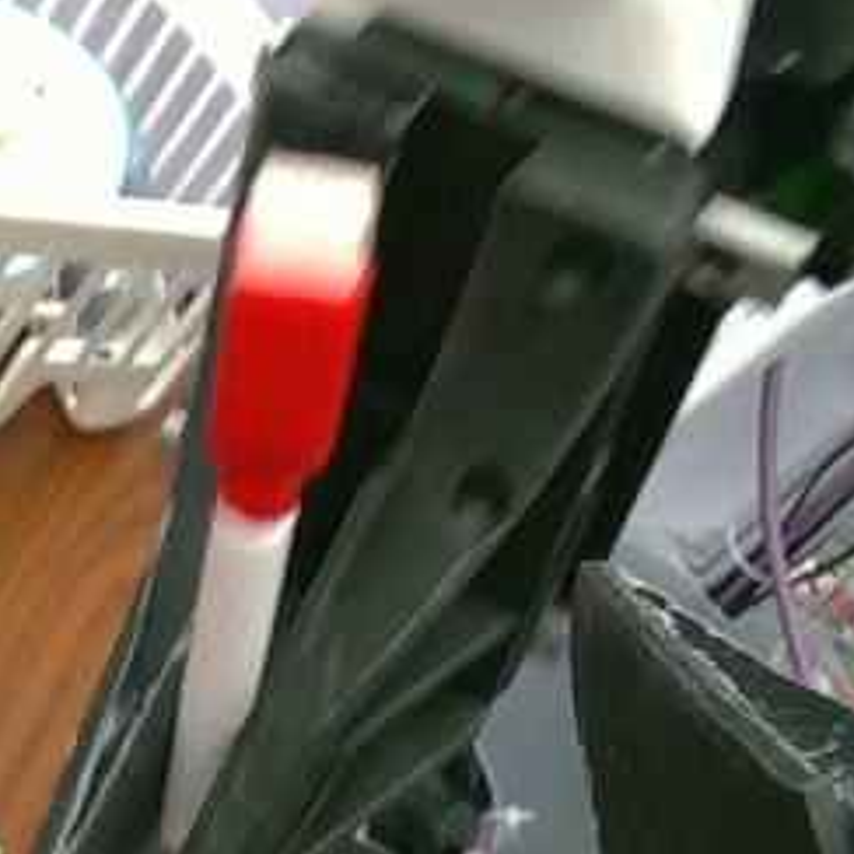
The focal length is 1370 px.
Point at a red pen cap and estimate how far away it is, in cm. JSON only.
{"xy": [299, 285], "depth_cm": 12.6}
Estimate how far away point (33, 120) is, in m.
0.65
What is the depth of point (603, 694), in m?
0.13
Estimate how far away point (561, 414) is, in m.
0.17
